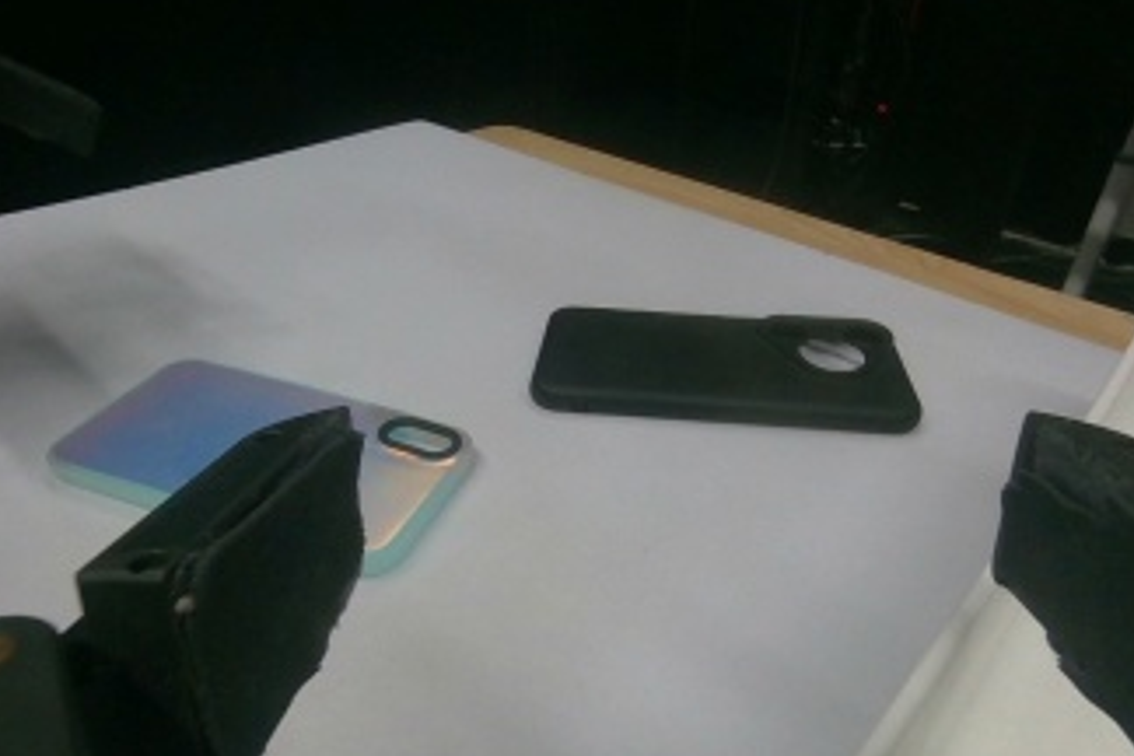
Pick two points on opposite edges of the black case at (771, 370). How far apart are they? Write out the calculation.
True size: about 16.0 cm
Edge pixels: (542, 356), (909, 379)
Size in pixels = sqrt((909 - 542)^2 + (379 - 356)^2) = 368 px
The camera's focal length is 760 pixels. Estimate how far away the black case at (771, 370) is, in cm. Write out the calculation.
Distance from the camera = focal length * true size / size in pixels = 760 * 16.0 / 368 = 33.0 cm
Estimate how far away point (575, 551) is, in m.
0.258
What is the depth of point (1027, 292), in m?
0.470
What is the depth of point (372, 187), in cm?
53.7
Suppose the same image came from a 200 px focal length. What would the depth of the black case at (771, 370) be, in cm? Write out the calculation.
Distance from the camera = focal length * true size / size in pixels = 200 * 16.0 / 368 = 8.7 cm
